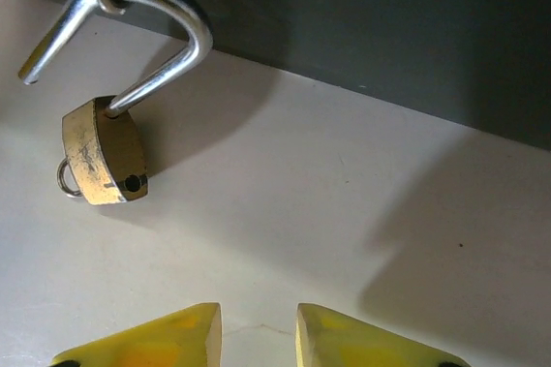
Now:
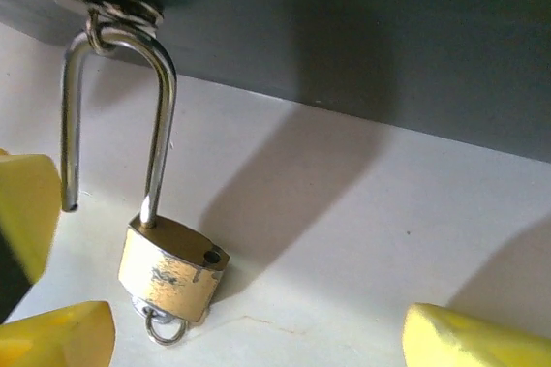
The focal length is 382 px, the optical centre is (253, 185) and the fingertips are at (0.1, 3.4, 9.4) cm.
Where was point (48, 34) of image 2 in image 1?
out of view
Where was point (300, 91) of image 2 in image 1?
[347, 74]
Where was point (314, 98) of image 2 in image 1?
[359, 82]
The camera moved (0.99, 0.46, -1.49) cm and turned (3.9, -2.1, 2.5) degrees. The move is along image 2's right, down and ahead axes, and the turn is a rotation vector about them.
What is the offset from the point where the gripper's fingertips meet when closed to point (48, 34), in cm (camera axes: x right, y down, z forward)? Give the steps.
In image 1: out of view, so can't triangulate
Depth by eye ≈ 14.5 cm
Right of the camera = (x − centre x) × depth / focal length = (48 − 253) × 14.5 / 382 = -7.8 cm
Down from the camera = (y − centre y) × depth / focal length = (34 − 185) × 14.5 / 382 = -5.7 cm
Offset = (right, down, depth) − fingertips = (-7.8, -5.7, 14.5) − (0.1, 3.4, 9.4) = (-7.9, -9.1, 5.1) cm
Would closing now pinch that exact spot? no
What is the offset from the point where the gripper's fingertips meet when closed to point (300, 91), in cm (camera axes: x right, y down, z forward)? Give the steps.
In image 1: (347, 74)
Lens distortion: small
With the camera's turn undone = (347, 74) rotated by (-3.9, 2.1, -2.5) degrees = (356, 97)
Disparity in x = 356 − 300 = 56 px
Pixels from centre = 356 − 253 = 103 px
Depth = (focal length × move right − pixels from centre × move ahead) / disparity = (382 × 0.99 − 103 × (-1.49)) / 56 = (378.18 − (-153.47)) / 56 = 531.65 / 56 = 9.5 cm
Right of the camera = (x − centre x) × depth / focal length = (300 − 253) × 9.5 / 382 = 1.2 cm
Down from the camera = (y − centre y) × depth / focal length = (91 − 185) × 9.5 / 382 = -2.3 cm
Offset = (right, down, depth) − fingertips = (1.2, -2.3, 9.5) − (0.1, 3.4, 9.4) = (1.1, -5.7, 0.1) cm
Would closing now pinch that exact spot? no
